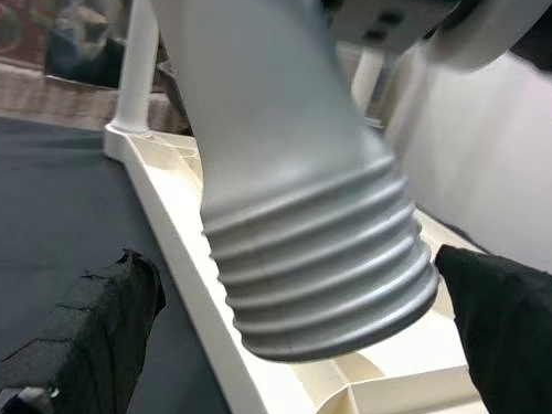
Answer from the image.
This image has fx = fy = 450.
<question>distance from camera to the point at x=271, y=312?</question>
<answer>~3.6 in</answer>
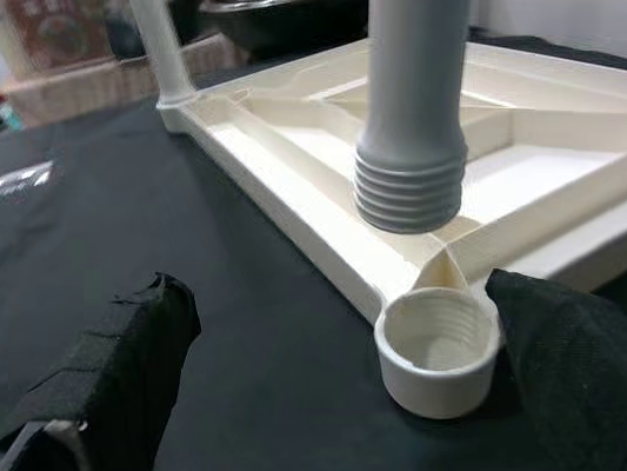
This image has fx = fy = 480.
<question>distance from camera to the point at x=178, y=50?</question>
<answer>~22.2 in</answer>
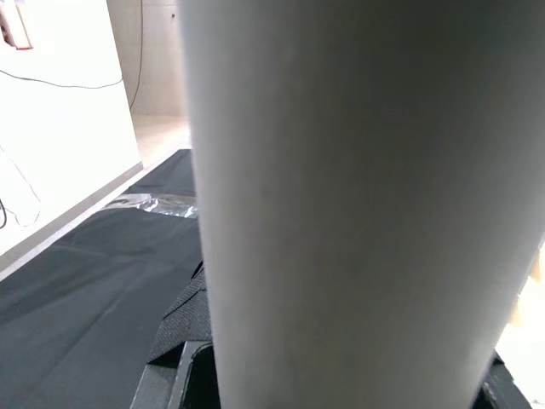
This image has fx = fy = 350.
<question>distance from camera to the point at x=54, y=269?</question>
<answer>~14.6 in</answer>
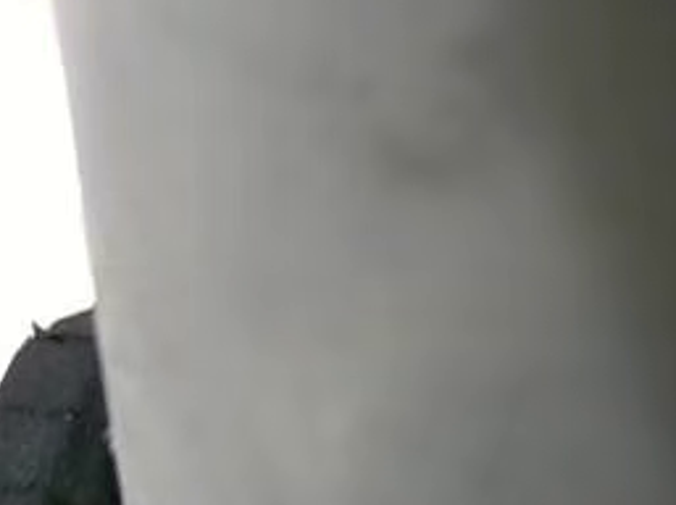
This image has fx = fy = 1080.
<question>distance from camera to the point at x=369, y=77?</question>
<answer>~1.9 in</answer>
